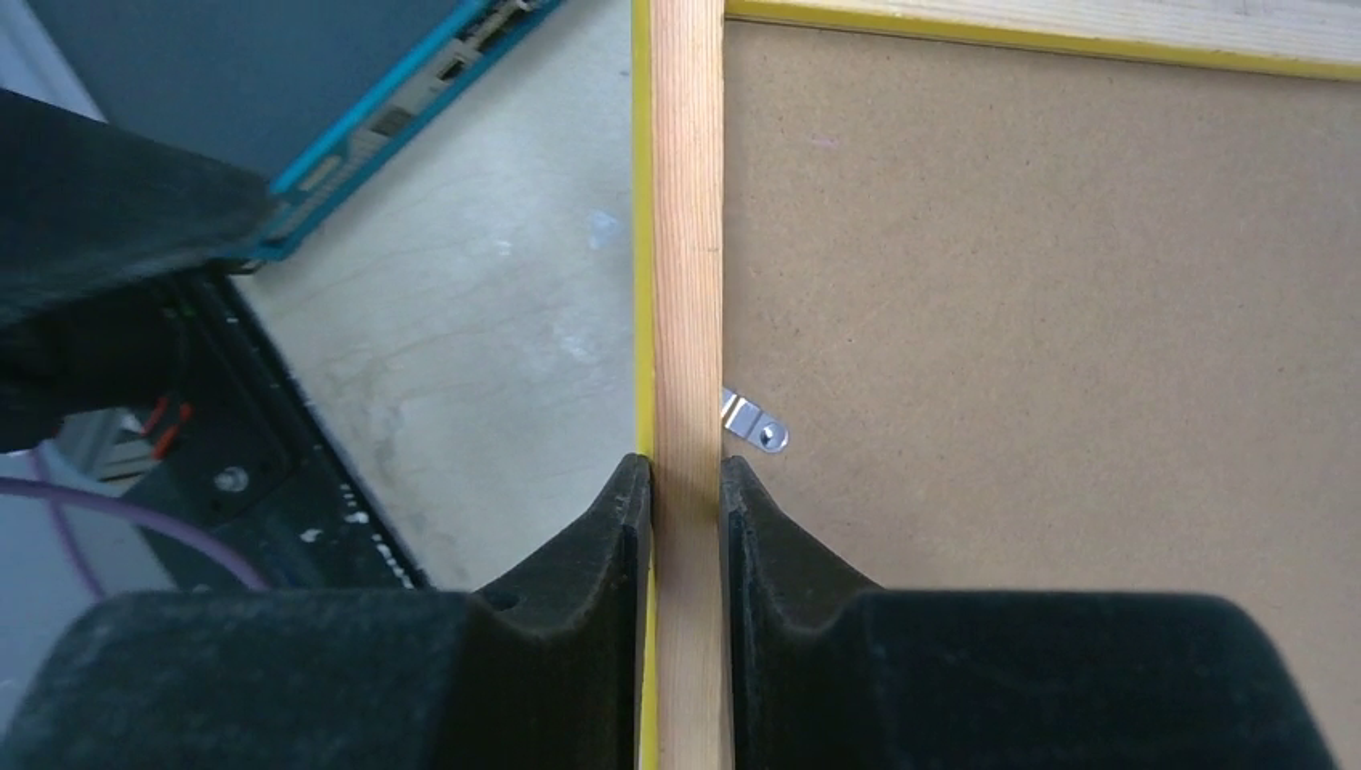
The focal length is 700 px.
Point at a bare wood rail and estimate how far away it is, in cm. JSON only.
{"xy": [689, 289], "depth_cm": 13.8}
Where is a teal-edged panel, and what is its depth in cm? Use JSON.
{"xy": [321, 66], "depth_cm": 28.6}
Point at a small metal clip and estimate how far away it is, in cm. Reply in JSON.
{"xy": [753, 424], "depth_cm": 15.6}
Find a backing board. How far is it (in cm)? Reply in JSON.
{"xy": [1044, 321], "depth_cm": 15.9}
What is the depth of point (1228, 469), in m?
0.181
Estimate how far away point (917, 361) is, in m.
0.156
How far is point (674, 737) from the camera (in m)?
0.152
